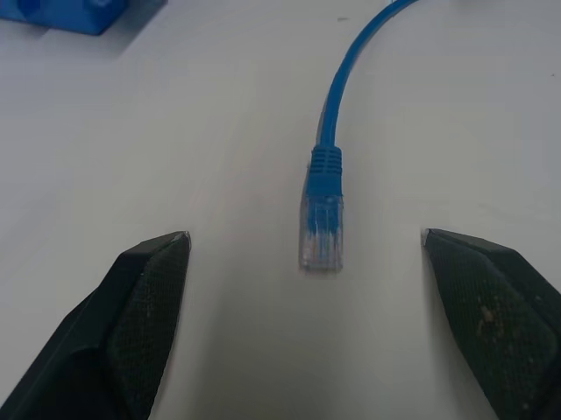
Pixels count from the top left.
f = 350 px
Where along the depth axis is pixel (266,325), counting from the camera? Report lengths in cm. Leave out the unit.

9.4

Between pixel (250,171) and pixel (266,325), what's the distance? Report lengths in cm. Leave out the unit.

5.2

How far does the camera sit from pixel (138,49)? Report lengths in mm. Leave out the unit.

172

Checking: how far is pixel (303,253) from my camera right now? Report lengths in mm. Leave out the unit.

103

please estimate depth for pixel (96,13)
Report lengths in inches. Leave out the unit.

6.8

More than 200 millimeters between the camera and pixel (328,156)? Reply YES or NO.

NO

